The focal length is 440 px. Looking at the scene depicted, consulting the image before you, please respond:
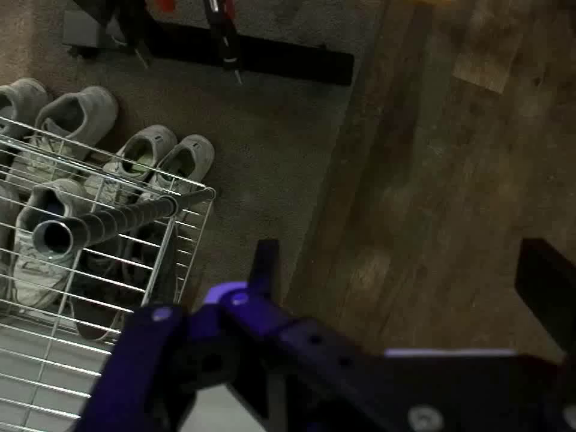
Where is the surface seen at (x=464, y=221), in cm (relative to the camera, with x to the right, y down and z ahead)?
(38.6, 1.1, 94.1)

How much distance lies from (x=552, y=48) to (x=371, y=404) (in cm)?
107.1

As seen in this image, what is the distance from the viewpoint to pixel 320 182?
24.26 inches

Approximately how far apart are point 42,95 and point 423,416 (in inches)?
24.86

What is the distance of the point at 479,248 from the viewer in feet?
3.115

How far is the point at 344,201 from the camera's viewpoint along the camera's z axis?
36.22 inches

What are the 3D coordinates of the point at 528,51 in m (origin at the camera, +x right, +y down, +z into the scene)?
(0.511, -0.349, 0.904)

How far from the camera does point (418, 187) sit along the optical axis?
3.041 ft

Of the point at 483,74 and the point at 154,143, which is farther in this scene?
the point at 483,74

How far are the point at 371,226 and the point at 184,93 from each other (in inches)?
19.53

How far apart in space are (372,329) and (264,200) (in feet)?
1.630

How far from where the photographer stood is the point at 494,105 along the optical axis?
91.5 centimetres

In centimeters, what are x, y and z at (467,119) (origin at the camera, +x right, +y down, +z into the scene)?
(38.2, -20.7, 91.6)

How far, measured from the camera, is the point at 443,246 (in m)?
0.945

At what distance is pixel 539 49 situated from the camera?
0.903 meters

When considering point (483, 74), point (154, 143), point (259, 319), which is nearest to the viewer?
point (259, 319)

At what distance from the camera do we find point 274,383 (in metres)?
0.098

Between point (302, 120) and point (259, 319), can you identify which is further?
point (302, 120)

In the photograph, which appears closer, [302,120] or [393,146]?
[302,120]

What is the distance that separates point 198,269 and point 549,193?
30.83 inches

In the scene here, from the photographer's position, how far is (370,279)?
3.104ft

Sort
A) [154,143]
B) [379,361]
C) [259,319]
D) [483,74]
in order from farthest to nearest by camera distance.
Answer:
[483,74] → [154,143] → [259,319] → [379,361]

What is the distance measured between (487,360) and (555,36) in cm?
105.0
